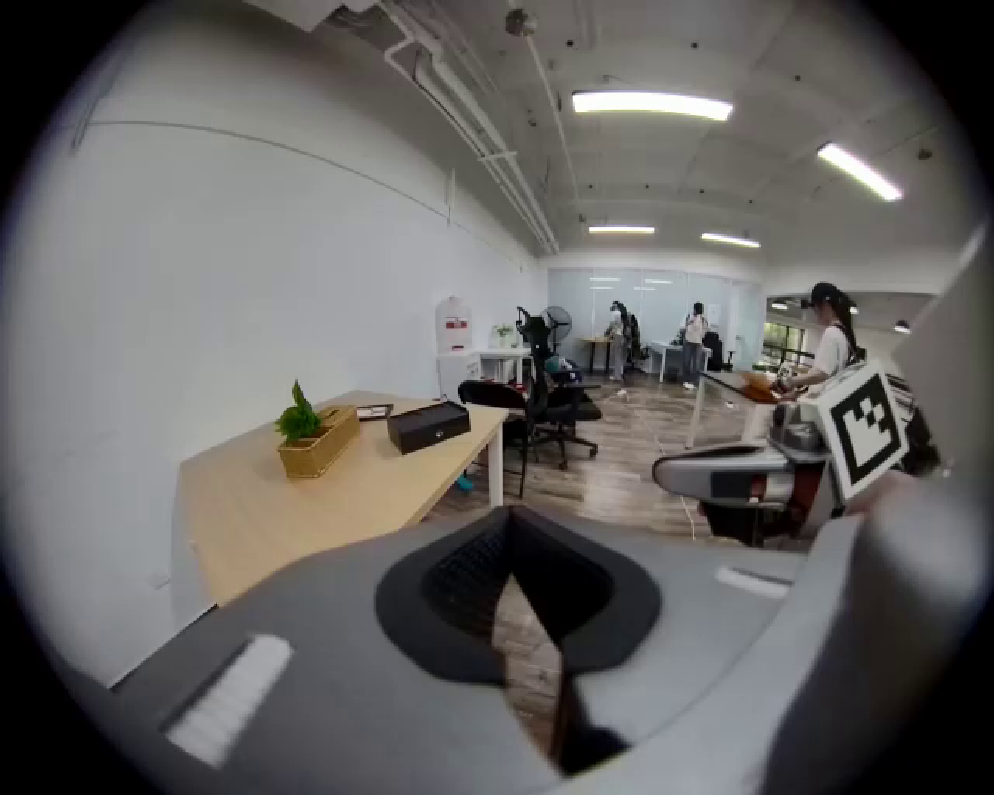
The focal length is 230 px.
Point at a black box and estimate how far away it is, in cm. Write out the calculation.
Pixel: (426, 426)
Edge pixels: (390, 436), (467, 417)
Size in pixels = √((467 - 390)² + (436 - 417)²) = 79 px
Physical size ≈ 24.9 cm
Depth = focal length × physical size / size in pixels = 230 × 24.9 / 79 = 72.5 cm
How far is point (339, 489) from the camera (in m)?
0.49
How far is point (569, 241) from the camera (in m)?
4.59
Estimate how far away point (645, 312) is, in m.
4.38
